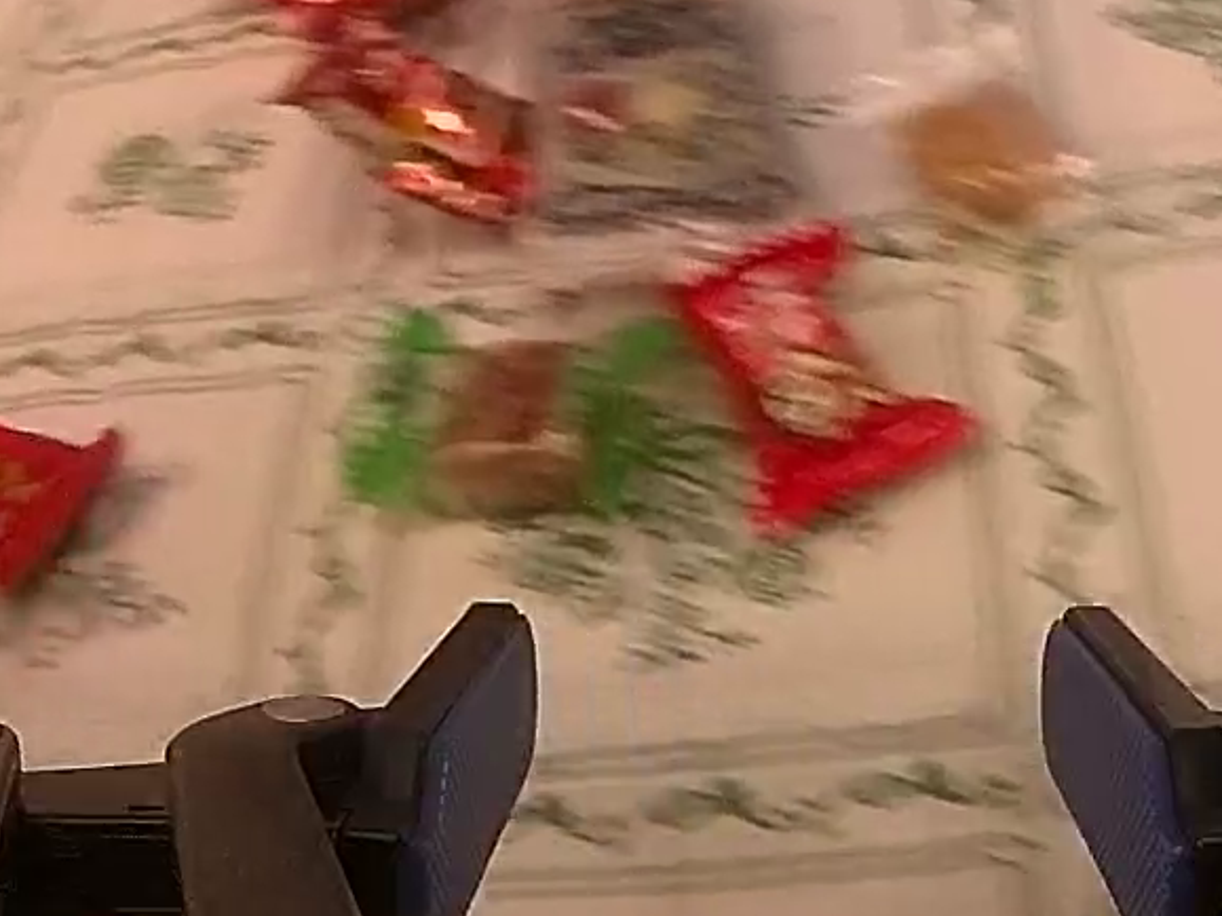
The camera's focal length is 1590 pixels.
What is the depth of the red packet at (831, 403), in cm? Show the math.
True size ≈ 3.9 cm
Edge pixels: (756, 242), (874, 495)
Apparent size = √((874 - 756)² + (495 - 242)²) = 279 px
Depth = focal length × true size / apparent size = 1590 × 3.9 / 279 = 22.2 cm
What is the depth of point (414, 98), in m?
0.247
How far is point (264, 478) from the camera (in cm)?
22.7
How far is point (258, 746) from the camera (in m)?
0.089
